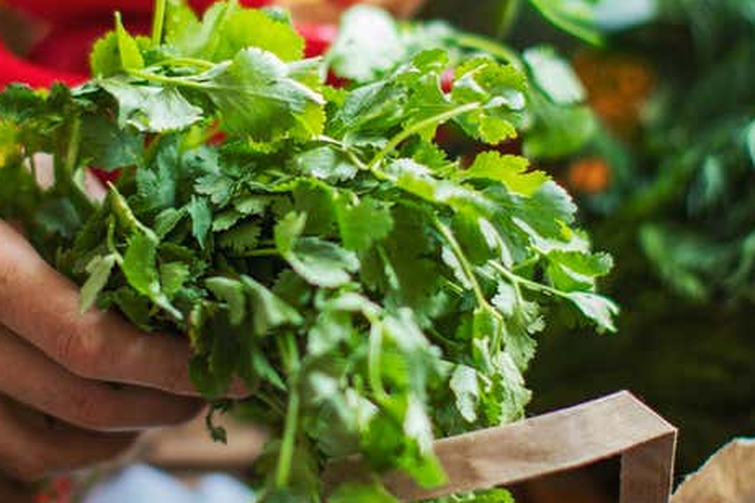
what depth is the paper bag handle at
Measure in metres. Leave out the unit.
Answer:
0.604
